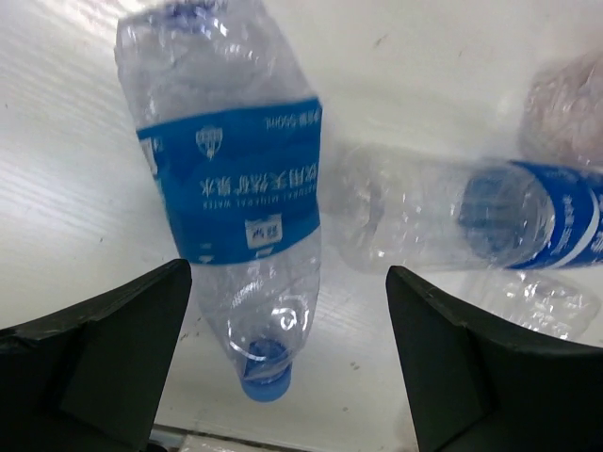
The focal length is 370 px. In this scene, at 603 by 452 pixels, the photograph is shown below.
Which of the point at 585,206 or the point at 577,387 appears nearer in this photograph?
the point at 577,387

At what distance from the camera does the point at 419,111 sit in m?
0.212

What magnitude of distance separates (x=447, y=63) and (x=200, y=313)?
20.3cm

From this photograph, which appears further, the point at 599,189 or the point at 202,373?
the point at 202,373

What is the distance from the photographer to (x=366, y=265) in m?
0.239

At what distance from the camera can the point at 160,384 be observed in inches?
4.79

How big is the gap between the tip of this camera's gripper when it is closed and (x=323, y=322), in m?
0.108

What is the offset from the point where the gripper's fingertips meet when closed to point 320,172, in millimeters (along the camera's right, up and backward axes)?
(17, 49, -60)

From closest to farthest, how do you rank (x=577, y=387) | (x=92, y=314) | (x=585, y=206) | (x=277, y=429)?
(x=577, y=387), (x=92, y=314), (x=585, y=206), (x=277, y=429)

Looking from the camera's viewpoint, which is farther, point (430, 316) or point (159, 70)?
point (159, 70)

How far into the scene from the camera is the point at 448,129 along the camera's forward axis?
0.220m

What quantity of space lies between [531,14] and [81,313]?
0.864ft

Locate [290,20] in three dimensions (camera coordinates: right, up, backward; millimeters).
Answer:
(-5, 102, -179)

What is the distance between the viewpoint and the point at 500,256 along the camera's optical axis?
8.11 inches

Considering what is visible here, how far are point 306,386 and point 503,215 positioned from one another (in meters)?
0.171

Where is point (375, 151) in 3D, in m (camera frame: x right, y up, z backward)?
(0.043, 0.045, -0.213)

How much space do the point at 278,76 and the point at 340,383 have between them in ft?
0.692

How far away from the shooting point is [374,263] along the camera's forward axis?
9.45 inches

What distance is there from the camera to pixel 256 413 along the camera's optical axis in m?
0.259

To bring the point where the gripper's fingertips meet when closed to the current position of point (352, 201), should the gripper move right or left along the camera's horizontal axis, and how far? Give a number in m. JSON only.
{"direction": "right", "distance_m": 0.037}

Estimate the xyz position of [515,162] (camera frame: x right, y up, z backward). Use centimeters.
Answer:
(11.9, 3.7, -20.4)

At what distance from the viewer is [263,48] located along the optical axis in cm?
17.5

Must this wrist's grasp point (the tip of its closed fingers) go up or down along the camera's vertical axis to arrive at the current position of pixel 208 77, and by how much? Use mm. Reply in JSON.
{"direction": "up", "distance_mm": 85}

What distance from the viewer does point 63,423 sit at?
7.4 centimetres

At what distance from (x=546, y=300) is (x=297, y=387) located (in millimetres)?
211

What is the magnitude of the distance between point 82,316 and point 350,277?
0.572ft

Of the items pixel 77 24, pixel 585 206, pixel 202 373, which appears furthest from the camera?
pixel 202 373
